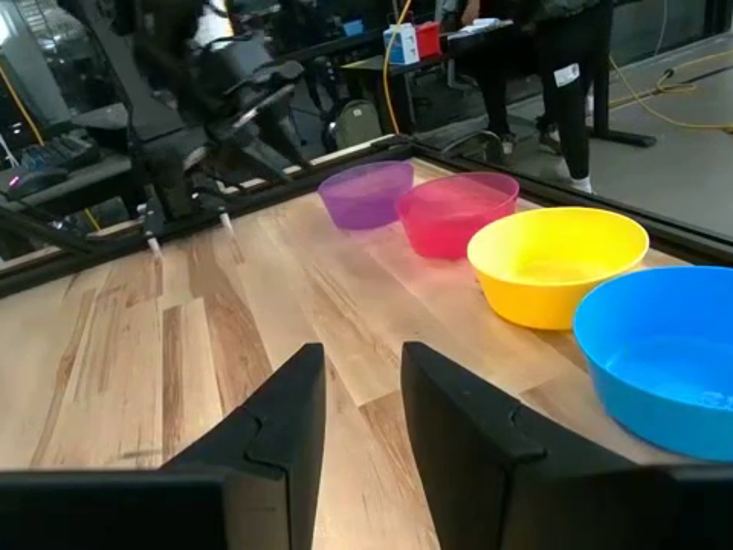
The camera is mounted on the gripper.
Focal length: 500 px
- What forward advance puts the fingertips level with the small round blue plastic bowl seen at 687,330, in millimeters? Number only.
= 177
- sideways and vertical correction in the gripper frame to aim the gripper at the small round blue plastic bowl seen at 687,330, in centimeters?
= 21.3 to the right, then 8.1 down
